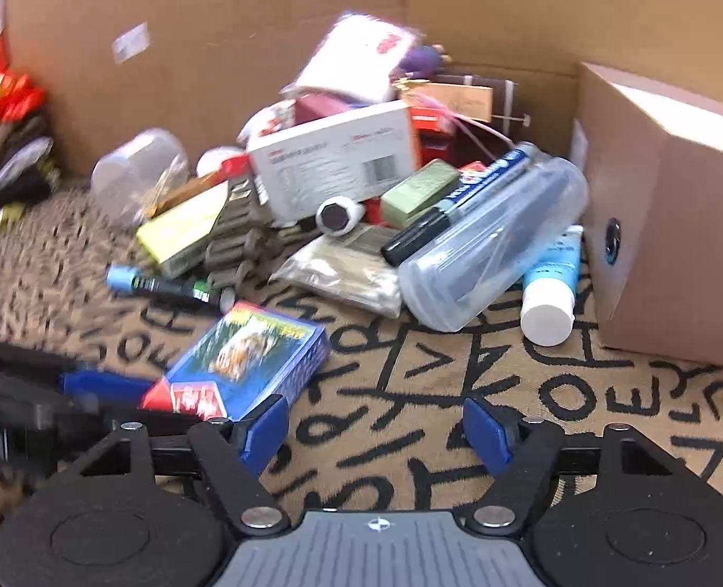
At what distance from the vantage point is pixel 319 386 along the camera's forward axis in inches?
7.38

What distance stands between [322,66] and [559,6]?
0.238 metres

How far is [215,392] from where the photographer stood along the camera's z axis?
0.165m

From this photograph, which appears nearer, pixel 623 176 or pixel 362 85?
pixel 623 176

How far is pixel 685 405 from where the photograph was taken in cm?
14.5

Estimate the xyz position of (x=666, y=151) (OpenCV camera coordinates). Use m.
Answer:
(0.119, -0.058, 0.115)

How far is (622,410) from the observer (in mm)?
153

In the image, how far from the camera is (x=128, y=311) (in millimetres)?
263

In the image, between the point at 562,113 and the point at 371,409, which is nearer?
the point at 371,409

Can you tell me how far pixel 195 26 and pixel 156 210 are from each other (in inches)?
9.94

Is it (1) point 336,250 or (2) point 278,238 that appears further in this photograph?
(2) point 278,238

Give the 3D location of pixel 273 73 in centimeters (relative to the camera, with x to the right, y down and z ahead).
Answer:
(-10.7, -26.2, 41.2)

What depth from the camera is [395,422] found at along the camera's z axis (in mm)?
167

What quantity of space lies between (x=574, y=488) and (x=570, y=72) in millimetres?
370

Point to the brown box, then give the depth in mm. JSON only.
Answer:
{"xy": [686, 218], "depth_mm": 126}

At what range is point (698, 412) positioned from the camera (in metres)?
0.139

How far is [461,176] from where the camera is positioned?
10.65 inches

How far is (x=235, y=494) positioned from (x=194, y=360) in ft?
0.438
